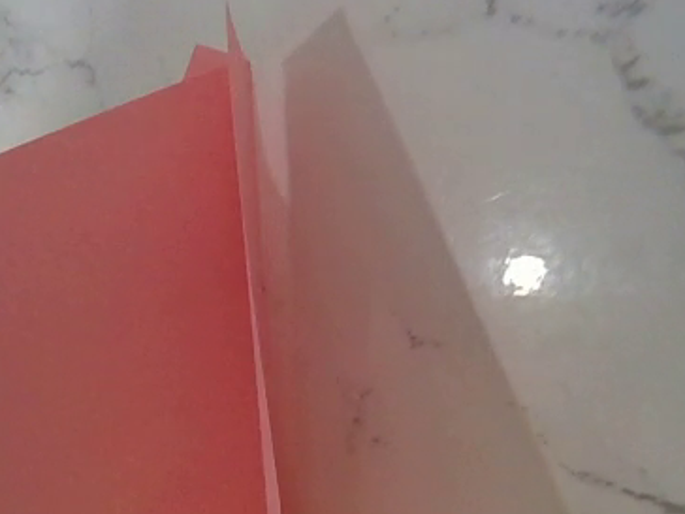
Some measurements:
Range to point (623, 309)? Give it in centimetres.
roughly 10 cm
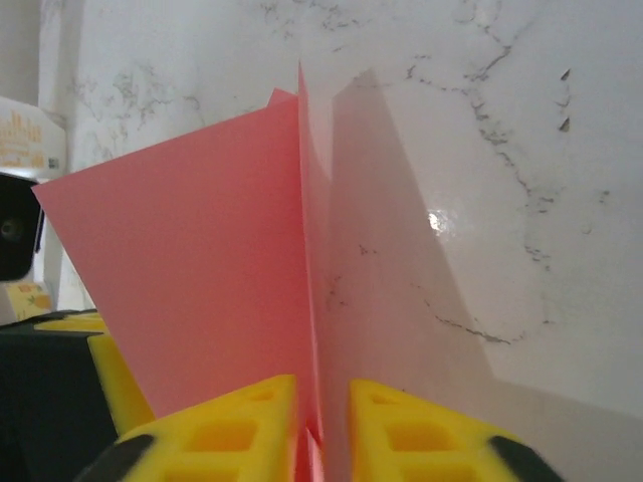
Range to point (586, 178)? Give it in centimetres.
roughly 8 cm
